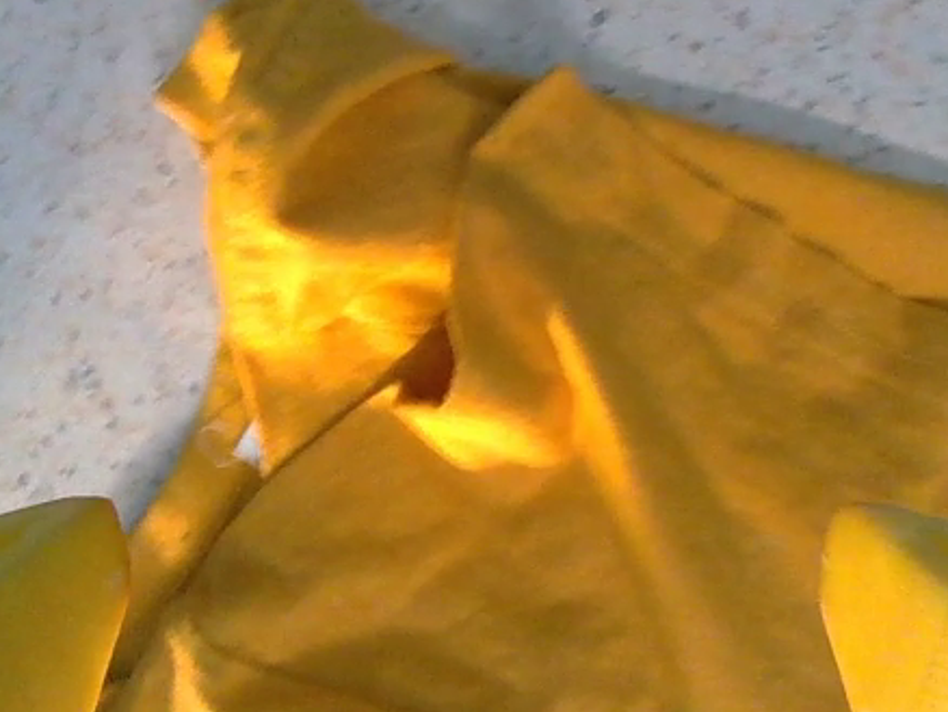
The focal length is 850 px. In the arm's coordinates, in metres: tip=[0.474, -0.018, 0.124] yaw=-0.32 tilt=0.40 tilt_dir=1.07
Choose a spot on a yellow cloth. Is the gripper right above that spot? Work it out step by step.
Yellow cloth: at (572, 353)
Spot straight below the gripper: (443, 383)
Offset right in the picture ≈ 0.027 m
Offset up in the picture ≈ 0.004 m
Picture right, in the arm's axes = (cos(yaw), sin(yaw)) = (cos(-0.32), sin(-0.32)) = (0.949, -0.315)
Picture up, in the arm's axes = (-sin(yaw), cos(yaw)) = (0.315, 0.949)
Move = offset right * picture right + offset up * picture up = 0.027 * (0.949, -0.315) + 0.004 * (0.315, 0.949) = (0.027, -0.005) m
New position = tip + move = (0.474, -0.018) + (0.027, -0.005) = (0.501, -0.023) m
Length of the move = sqrt(0.027^2 + (-0.005)^2) = 0.027 m
Lined up (within 0.02 m)? 0.027 >= 0.02, so no
